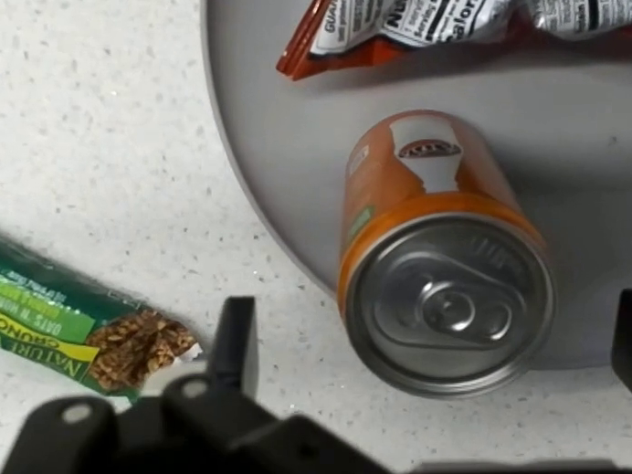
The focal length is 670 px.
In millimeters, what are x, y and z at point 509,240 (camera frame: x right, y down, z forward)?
(47, 1, 164)

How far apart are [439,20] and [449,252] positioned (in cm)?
7.4

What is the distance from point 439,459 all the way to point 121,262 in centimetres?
17.2

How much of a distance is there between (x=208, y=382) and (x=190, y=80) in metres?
0.161

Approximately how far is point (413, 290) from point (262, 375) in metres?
0.149

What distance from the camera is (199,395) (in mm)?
113

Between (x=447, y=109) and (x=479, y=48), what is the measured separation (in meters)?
0.024

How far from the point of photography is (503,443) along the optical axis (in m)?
0.309

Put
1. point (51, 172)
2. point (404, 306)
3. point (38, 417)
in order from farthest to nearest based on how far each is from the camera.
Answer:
point (51, 172) → point (404, 306) → point (38, 417)

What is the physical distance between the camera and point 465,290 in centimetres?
16.6

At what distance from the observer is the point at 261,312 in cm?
28.8

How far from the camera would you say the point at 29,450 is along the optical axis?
0.323 ft

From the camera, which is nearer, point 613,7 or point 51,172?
point 613,7

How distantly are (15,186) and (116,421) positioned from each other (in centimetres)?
19.0

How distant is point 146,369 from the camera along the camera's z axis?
281mm

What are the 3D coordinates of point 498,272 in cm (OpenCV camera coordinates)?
(4.5, 0.9, 16.5)

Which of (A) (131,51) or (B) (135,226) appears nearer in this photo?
(A) (131,51)

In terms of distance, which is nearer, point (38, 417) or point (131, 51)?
point (38, 417)

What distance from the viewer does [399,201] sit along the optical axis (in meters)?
0.175

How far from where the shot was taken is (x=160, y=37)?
24.7cm

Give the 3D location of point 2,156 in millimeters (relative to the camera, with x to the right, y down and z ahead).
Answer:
(-125, -32, 266)

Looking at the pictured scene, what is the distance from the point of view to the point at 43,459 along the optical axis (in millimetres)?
97

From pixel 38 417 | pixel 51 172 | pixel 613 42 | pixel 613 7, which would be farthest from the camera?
pixel 51 172
